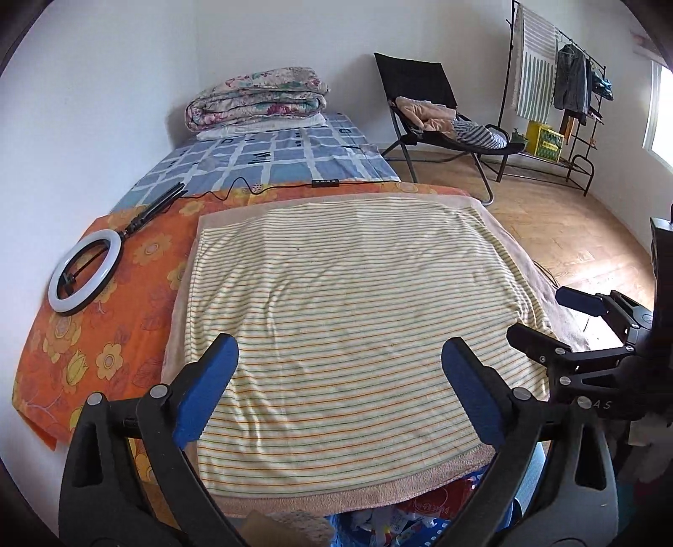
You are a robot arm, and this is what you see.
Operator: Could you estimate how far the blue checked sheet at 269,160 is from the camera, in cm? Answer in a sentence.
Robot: From the viewpoint of this photo, the blue checked sheet at 269,160 is 81.8 cm away.
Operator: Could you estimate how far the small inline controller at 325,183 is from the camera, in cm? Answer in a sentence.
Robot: From the viewpoint of this photo, the small inline controller at 325,183 is 61.3 cm away.
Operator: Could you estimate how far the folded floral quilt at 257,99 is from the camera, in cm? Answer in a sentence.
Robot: From the viewpoint of this photo, the folded floral quilt at 257,99 is 103.2 cm away.
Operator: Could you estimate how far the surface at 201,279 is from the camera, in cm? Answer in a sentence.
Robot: From the viewpoint of this photo, the surface at 201,279 is 36.6 cm away.
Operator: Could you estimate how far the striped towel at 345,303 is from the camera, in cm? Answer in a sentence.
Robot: From the viewpoint of this photo, the striped towel at 345,303 is 34.5 cm away.
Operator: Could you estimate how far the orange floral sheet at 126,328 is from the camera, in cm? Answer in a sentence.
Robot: From the viewpoint of this photo, the orange floral sheet at 126,328 is 30.2 cm away.
